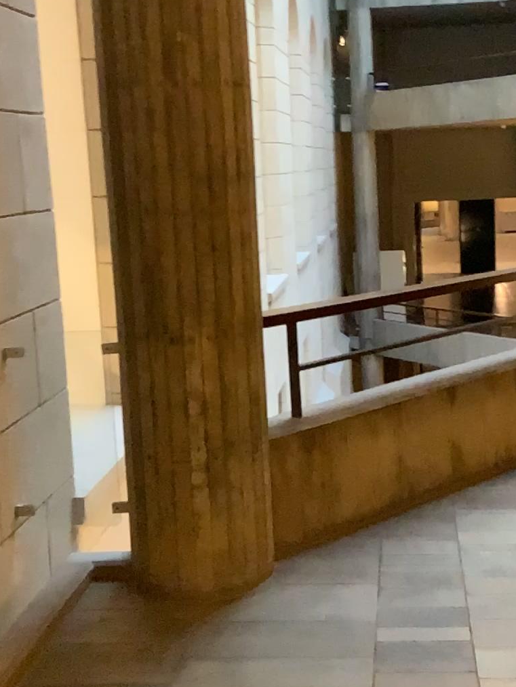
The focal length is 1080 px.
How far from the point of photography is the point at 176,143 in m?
3.63

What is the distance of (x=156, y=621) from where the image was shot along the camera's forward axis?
12.1ft

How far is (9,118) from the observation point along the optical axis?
4.04m

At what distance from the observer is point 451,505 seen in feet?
15.5

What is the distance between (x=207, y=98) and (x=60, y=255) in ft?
4.31

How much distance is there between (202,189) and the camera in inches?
144

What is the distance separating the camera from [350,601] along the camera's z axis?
3753 mm

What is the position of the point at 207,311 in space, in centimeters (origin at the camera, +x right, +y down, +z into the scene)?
(-17, -11, 372)

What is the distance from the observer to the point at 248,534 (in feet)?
12.9

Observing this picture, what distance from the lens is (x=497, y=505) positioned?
15.3 feet

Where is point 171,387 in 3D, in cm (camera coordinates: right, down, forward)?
(-29, 15, 376)

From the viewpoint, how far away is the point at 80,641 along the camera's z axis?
140 inches

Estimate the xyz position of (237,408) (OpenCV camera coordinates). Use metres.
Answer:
(-0.07, 0.23, 3.82)
